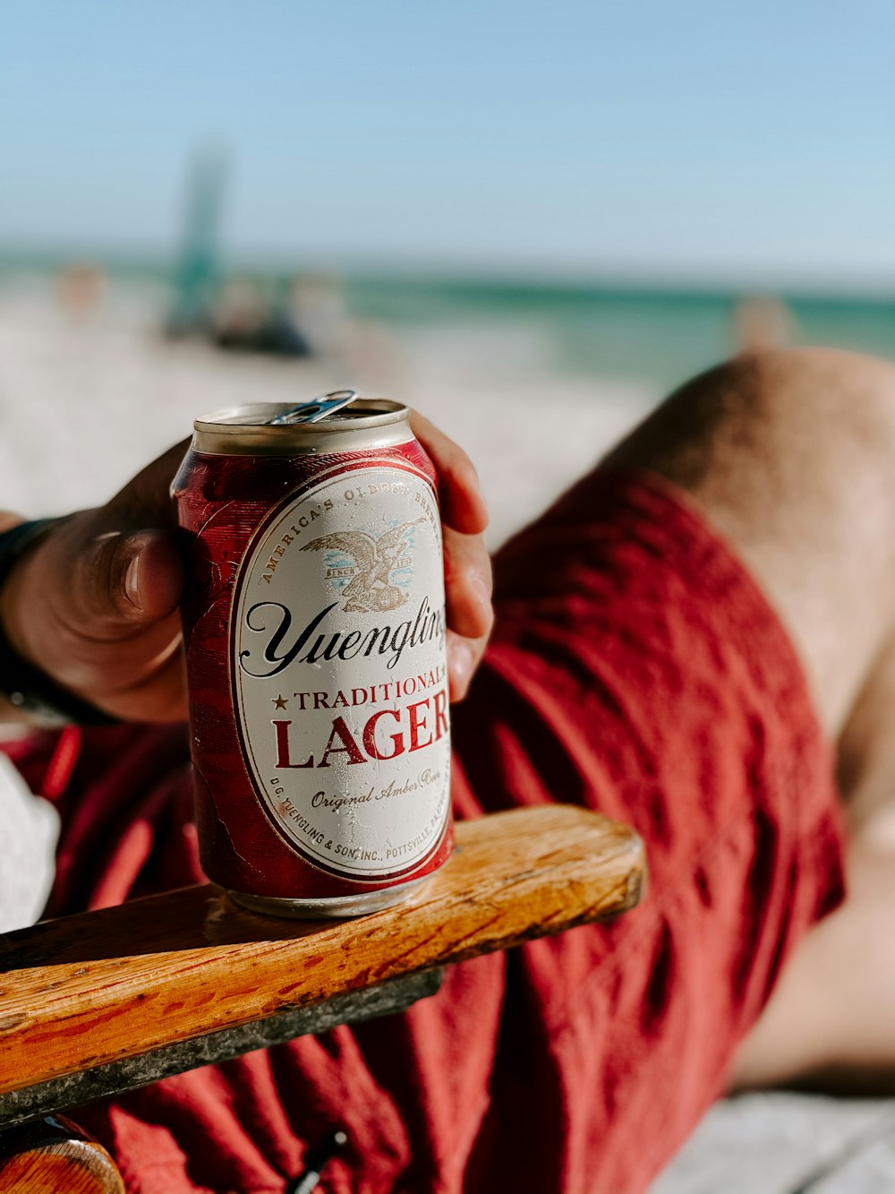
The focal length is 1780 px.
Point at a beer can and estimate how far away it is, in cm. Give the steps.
Position in the image: (317, 657)
Endpoints: (285, 406), (328, 914)
Size in the image = sqrt((328 - 285)^2 + (914 - 406)^2) = 510 px
Actual size: about 12.1 cm
Depth = focal length * actual size / size in the image = 1780 * 12.1 / 510 = 42.2 cm
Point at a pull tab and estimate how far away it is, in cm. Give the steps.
Position in the image: (315, 408)
Endpoints: (270, 424), (356, 393)
Size in the image = sqrt((356 - 270)^2 + (424 - 393)^2) = 91 px
Actual size: about 2.2 cm
Depth = focal length * actual size / size in the image = 1780 * 2.2 / 91 = 43.0 cm
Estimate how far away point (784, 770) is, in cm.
59.2
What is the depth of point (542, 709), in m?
0.567
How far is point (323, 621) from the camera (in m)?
0.411
